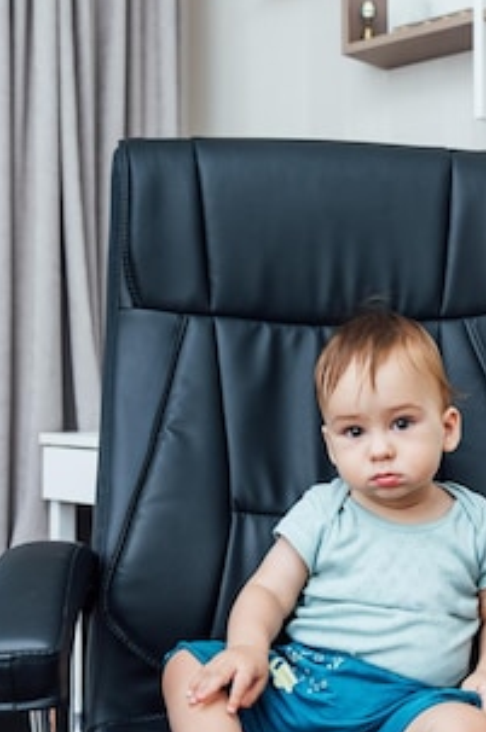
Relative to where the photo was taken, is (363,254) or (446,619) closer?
(446,619)

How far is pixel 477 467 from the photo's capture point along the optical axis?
130 cm

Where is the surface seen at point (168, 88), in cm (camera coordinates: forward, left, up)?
(254, 16, 60)

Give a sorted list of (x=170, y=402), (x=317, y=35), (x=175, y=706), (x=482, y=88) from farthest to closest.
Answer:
(x=317, y=35)
(x=482, y=88)
(x=170, y=402)
(x=175, y=706)

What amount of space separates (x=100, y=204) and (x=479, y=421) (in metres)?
1.31

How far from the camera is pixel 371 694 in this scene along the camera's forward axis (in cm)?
111

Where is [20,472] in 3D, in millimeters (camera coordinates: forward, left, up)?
(2223, 418, -201)

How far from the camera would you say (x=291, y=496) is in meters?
1.32

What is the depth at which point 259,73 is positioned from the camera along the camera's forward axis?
2584mm

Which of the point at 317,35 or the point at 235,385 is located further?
the point at 317,35

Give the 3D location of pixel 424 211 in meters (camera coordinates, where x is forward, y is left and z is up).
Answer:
(1.38, -0.22, 0.19)

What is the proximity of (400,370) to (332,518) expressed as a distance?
178mm

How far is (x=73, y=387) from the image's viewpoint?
7.63ft

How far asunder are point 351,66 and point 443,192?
1063mm

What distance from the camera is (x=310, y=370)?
4.49ft

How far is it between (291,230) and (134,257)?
19cm

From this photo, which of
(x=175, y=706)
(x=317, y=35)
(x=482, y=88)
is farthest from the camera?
(x=317, y=35)

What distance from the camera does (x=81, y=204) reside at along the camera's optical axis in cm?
233

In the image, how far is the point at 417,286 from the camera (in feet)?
4.51

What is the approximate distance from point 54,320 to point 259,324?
3.19 feet

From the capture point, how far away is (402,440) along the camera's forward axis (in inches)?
46.6

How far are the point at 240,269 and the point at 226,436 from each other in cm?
20

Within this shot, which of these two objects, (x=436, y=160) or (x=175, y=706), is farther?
(x=436, y=160)
